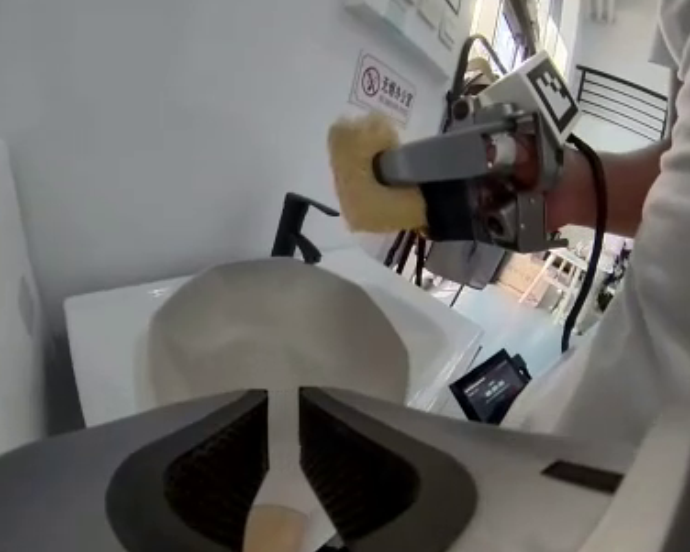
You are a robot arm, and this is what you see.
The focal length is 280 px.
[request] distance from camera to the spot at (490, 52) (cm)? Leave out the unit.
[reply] 78.7
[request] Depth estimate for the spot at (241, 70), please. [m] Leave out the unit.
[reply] 0.331
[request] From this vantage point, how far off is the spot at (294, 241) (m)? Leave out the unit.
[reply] 0.457
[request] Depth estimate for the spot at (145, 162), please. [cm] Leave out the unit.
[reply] 29.6
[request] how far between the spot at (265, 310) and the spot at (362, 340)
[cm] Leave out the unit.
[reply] 15.0
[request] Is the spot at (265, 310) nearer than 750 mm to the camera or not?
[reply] yes
